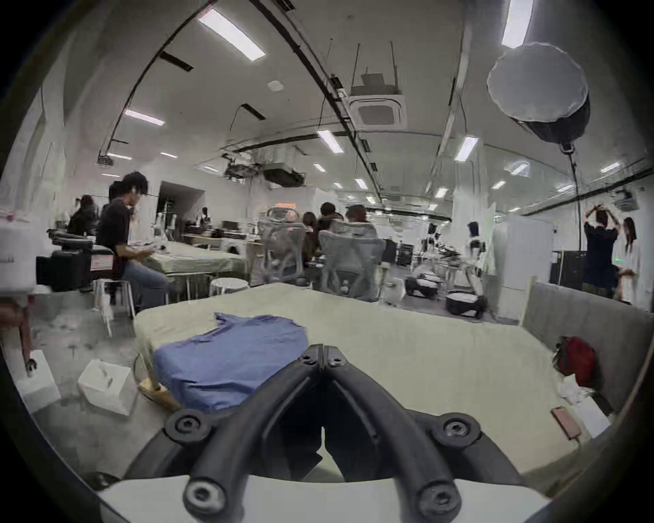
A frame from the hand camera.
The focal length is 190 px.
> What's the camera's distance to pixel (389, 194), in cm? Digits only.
819.8
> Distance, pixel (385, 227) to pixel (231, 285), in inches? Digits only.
299.6
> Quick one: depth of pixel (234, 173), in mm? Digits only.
6764
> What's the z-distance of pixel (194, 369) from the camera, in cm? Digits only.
39.6
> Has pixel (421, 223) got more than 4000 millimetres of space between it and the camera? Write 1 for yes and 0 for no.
1
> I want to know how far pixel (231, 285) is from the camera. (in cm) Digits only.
143.5
